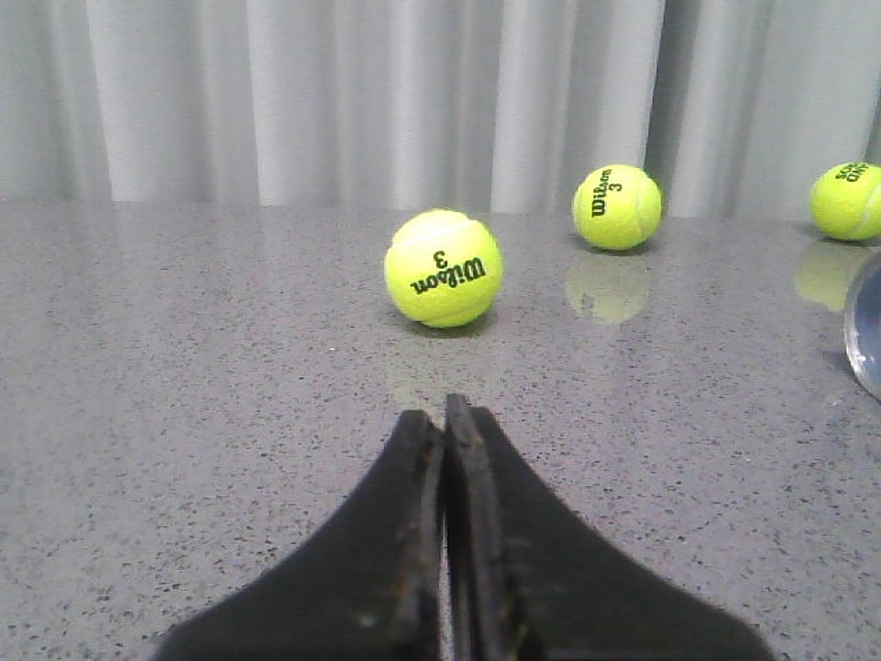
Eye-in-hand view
the tennis ball at pixel (442, 258) measured width: 66 mm
